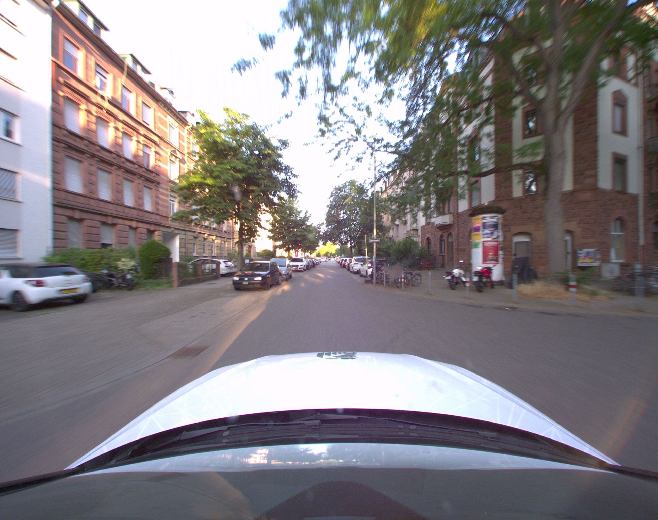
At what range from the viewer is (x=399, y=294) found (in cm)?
1066

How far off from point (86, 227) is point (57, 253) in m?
2.55

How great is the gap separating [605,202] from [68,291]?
26.5m

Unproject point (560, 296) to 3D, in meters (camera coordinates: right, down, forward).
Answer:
(8.45, 1.39, 9.17)

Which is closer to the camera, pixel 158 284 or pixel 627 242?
pixel 158 284

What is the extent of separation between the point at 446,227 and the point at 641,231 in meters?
12.3

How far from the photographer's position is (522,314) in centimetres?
674

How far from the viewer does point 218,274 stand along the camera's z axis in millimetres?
18030

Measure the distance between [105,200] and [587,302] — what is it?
85.6 feet

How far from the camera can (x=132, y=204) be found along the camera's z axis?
752 inches

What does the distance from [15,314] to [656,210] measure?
106 feet

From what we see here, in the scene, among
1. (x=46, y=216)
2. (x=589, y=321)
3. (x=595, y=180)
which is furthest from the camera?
(x=595, y=180)

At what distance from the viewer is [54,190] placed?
44.6 feet

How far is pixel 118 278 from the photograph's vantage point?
11.8 m

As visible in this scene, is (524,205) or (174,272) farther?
(524,205)

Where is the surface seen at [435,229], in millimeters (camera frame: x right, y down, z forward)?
(11509, -3257, 27800)

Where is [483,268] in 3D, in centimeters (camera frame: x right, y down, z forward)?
(703, 45, 1153)

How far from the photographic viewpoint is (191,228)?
26.6 m

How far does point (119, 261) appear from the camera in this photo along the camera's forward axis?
1343cm

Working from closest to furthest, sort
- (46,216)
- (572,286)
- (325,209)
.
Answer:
(572,286), (46,216), (325,209)

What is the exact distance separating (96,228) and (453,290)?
21687mm

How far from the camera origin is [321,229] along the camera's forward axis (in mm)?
41856

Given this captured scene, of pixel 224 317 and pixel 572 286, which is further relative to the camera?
pixel 572 286
